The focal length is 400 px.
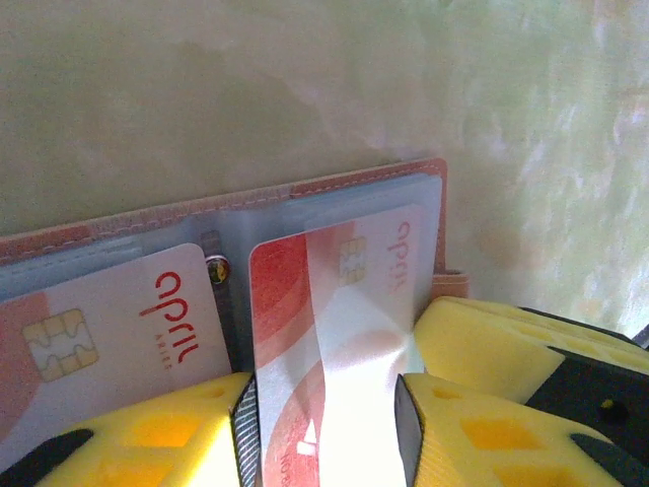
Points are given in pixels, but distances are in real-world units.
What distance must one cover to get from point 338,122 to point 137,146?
0.05m

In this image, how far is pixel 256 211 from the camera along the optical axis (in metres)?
0.09

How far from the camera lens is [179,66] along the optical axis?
0.08 meters

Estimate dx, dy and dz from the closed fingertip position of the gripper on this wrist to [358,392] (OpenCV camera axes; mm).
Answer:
(8, 11, 14)

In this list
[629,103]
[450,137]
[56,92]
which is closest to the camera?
[56,92]

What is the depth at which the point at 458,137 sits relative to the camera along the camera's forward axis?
13.5cm

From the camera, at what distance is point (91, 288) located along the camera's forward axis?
0.07 meters

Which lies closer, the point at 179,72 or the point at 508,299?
the point at 179,72

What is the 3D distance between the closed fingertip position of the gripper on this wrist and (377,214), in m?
0.04

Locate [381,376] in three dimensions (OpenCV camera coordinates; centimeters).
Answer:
(1.6, 3.8, 11.4)

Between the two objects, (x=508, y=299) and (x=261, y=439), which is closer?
(x=261, y=439)

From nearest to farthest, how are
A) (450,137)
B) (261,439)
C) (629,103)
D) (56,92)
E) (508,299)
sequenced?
(56,92) → (261,439) → (450,137) → (508,299) → (629,103)

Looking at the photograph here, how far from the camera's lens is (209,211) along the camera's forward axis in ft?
0.28

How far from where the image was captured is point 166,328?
7.6cm

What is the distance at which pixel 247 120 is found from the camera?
89mm

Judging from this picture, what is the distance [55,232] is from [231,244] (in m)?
0.03

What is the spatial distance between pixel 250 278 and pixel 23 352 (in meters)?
0.04

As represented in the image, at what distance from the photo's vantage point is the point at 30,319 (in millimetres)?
63

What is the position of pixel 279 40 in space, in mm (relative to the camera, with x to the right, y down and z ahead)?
(-10, -46, 89)

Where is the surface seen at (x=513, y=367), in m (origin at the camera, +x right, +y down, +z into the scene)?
(0.048, 0.032, 0.101)

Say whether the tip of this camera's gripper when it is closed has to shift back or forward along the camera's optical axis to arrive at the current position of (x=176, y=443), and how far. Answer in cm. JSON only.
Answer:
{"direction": "back", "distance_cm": 2.7}

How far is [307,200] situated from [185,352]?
0.139 ft

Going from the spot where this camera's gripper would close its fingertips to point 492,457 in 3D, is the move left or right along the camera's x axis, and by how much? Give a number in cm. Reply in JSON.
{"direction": "right", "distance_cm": 2.3}

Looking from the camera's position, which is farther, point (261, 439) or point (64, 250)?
point (261, 439)

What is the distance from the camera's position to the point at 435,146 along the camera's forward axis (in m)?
0.13

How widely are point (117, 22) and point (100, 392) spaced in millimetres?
66
